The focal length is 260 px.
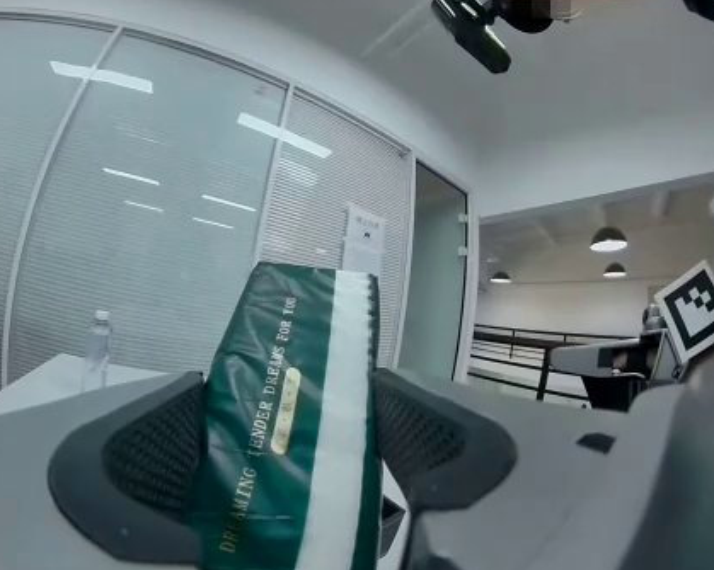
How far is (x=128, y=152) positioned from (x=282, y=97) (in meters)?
0.944

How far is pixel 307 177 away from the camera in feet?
4.484

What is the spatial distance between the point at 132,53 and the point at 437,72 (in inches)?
107.45

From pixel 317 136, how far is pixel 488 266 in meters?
4.947

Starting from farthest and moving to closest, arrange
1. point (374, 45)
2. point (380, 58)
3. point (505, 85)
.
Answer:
point (505, 85) → point (380, 58) → point (374, 45)

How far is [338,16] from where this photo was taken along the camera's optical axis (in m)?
1.476

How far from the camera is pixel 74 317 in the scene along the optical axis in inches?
25.96

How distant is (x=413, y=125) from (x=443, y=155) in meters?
0.445

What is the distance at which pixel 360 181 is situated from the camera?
5.331 ft

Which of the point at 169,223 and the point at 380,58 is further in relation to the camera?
the point at 380,58

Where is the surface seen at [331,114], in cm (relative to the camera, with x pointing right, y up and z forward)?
(-12.0, 112.3, 147.8)

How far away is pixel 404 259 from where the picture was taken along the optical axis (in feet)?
6.184

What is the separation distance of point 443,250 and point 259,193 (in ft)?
6.298

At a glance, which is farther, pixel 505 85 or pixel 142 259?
pixel 505 85

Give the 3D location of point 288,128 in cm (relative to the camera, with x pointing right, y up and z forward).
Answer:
(-36.0, 91.4, 128.1)

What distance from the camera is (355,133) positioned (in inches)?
63.19

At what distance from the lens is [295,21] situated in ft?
4.191

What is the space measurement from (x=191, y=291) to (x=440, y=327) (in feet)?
7.069

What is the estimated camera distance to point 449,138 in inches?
92.62

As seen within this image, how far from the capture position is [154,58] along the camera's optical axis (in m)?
0.743

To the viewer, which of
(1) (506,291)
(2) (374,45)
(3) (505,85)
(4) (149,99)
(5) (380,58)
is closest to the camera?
(4) (149,99)

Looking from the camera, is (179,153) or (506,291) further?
(506,291)

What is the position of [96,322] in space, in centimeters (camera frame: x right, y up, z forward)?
(-58.6, -11.2, 40.0)
